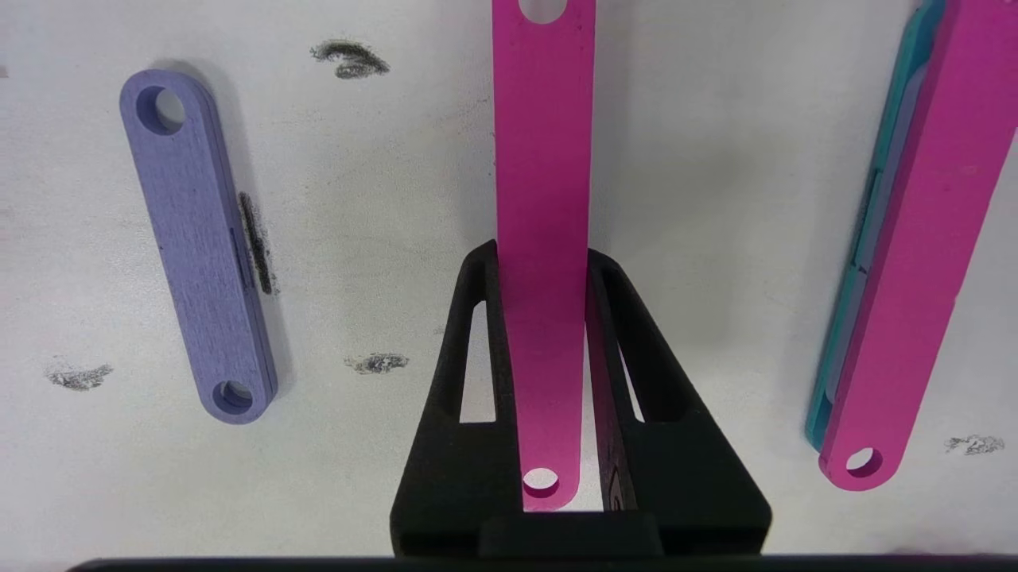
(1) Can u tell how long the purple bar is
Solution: It measures roughly 9 cm.
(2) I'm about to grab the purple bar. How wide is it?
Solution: I'd put it at 2 cm.
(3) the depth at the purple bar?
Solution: Its depth is about 12 cm.
